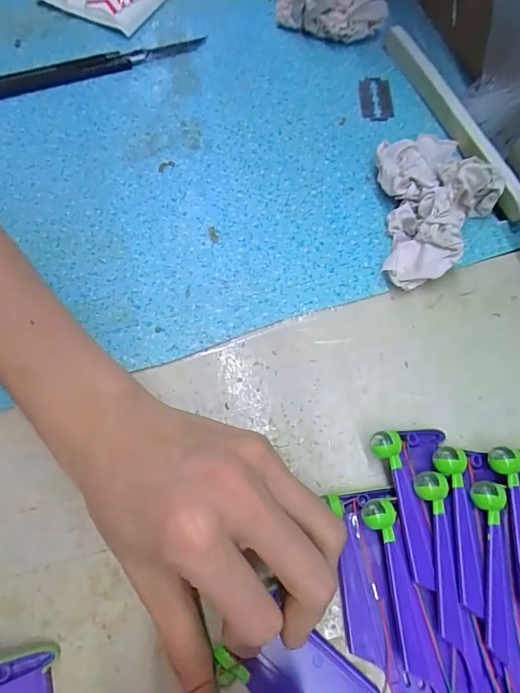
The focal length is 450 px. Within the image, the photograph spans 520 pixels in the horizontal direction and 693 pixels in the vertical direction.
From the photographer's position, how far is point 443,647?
0.185m

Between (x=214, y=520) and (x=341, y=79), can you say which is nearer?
(x=214, y=520)

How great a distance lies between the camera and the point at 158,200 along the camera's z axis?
289mm

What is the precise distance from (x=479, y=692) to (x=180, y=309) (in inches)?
8.87

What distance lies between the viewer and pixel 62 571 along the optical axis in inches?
8.31

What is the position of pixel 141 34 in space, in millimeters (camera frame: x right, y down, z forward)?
(-91, -240, 345)

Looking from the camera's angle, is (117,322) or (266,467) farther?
(117,322)

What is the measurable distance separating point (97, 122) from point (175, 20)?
0.107 meters

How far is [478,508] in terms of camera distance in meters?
0.201

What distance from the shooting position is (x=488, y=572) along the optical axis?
0.193m

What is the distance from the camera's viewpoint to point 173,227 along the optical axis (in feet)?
0.919

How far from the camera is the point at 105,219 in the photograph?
0.932ft

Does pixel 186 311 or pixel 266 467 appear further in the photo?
pixel 186 311

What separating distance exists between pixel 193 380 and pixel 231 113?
0.195m

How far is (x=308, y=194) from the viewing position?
28.7cm

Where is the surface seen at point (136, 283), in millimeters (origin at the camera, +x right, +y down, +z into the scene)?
(-74, -37, 267)

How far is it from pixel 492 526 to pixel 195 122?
300mm

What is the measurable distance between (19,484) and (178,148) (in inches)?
8.99

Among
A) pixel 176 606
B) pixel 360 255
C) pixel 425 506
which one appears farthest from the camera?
pixel 360 255

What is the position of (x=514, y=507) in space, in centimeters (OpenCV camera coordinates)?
(11.3, 7.2, 20.0)

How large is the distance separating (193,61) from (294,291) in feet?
0.689

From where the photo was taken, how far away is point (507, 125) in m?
0.283

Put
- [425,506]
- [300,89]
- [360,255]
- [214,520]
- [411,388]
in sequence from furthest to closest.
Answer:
[300,89] > [360,255] > [411,388] > [425,506] > [214,520]
